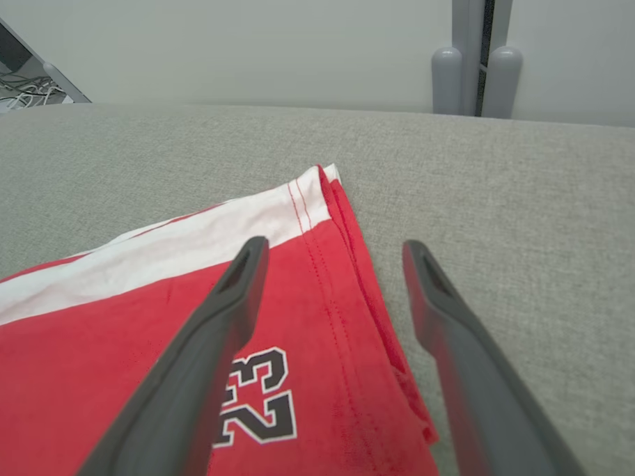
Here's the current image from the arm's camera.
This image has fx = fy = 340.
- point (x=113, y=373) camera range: 15.2 centimetres
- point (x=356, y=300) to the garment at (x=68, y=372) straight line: 13.2 centimetres
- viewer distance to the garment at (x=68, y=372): 15.6 centimetres
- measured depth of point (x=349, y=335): 13.7 centimetres
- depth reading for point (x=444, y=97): 46.2 centimetres
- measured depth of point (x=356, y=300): 14.5 centimetres
